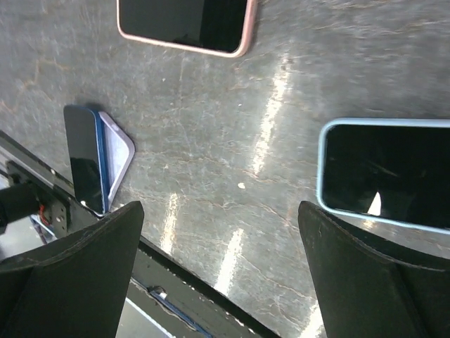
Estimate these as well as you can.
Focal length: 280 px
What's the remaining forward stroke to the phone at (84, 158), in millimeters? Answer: 172mm.
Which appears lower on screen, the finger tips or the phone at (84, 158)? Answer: The finger tips.
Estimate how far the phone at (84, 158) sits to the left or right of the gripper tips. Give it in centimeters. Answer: Left 18.5cm.
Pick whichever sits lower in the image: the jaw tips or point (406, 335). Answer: Point (406, 335).
